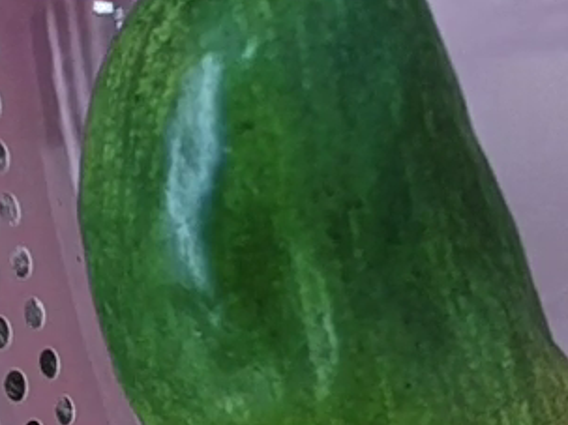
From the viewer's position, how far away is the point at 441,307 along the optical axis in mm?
64

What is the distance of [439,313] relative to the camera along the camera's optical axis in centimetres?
6.4

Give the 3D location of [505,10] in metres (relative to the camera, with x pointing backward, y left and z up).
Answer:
(-0.147, -0.054, 0.051)

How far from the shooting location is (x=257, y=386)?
0.064 metres

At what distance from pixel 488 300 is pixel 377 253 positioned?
1.4 cm

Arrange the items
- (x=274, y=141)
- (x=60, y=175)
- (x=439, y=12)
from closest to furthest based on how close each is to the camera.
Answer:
(x=274, y=141), (x=439, y=12), (x=60, y=175)

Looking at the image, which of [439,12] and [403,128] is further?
[439,12]

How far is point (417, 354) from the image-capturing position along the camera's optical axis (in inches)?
2.49

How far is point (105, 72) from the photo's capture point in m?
0.070

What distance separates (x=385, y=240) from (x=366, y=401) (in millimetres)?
17

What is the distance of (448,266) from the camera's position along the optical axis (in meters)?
0.064

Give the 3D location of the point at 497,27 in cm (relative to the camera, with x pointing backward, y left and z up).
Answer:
(-14.8, -5.2, 4.6)

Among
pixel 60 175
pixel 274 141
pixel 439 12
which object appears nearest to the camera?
pixel 274 141

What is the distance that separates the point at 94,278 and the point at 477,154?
1.82 inches

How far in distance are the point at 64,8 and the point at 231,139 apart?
14.0 centimetres

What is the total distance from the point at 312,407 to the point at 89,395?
0.132m

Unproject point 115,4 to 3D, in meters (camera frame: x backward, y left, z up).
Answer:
(-0.172, 0.049, 0.058)

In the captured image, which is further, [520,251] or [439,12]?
[439,12]

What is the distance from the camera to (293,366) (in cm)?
6.3

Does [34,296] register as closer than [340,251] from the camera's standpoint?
No

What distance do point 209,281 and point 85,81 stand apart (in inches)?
5.22

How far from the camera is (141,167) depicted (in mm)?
65

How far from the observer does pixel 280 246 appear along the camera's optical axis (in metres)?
0.062
